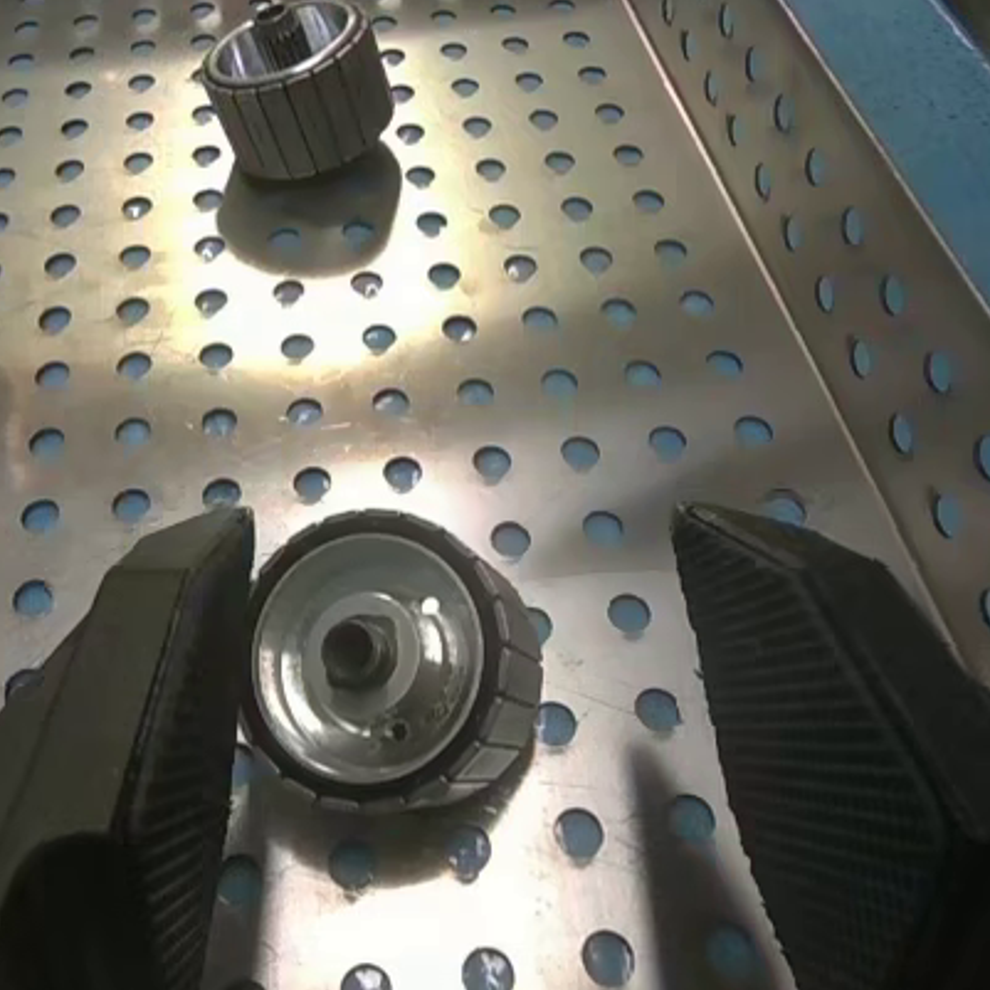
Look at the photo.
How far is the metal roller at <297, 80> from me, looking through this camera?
The camera sees the metal roller at <297, 80> at a depth of 180 millimetres.
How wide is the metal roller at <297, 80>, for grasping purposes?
The metal roller at <297, 80> measures 33 millimetres across.
